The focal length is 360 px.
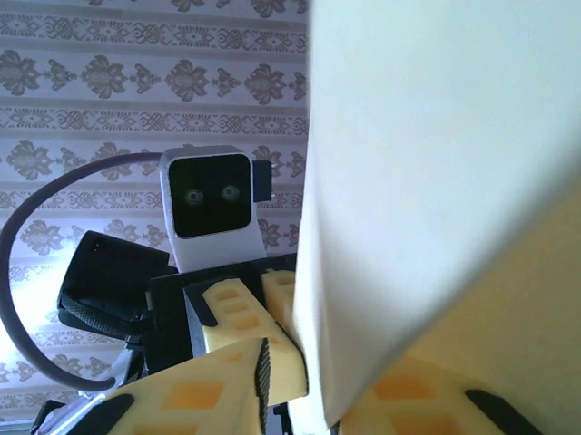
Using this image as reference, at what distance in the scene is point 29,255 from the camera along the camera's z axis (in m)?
0.602

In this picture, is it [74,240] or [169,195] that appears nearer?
[169,195]

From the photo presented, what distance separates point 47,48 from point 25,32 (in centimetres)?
3.4

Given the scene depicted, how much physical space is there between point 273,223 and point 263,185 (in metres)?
0.492

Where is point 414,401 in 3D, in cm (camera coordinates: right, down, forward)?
(2.1, 3.2, 6.1)

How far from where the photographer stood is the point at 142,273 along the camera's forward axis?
236 mm

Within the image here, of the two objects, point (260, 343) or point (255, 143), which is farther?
point (255, 143)

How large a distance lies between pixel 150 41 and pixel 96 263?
47.9cm

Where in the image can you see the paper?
[436, 180]

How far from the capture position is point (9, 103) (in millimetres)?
563

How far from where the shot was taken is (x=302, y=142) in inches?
25.62

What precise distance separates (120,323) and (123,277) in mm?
32

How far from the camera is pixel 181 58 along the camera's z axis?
584 mm

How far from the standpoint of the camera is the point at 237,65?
0.599 metres

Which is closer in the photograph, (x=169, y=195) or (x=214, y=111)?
(x=169, y=195)

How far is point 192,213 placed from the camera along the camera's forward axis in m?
0.181

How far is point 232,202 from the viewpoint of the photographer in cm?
18.8

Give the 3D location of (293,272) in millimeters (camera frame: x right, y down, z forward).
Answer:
(0, 27, 171)
